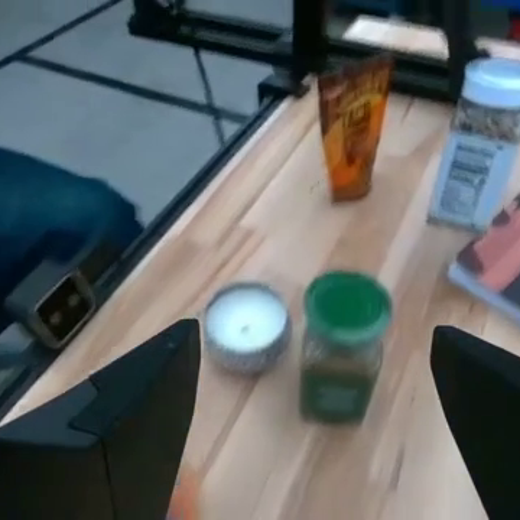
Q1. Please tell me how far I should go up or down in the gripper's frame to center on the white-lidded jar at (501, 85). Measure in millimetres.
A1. 58 mm up

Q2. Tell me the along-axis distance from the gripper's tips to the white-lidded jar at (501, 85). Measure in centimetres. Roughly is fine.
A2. 18 cm

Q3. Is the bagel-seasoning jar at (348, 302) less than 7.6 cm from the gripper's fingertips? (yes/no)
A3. no

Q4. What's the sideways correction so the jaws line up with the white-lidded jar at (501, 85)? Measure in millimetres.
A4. 115 mm to the right

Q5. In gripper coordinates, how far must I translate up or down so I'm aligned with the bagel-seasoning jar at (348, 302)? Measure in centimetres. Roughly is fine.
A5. 4 cm down

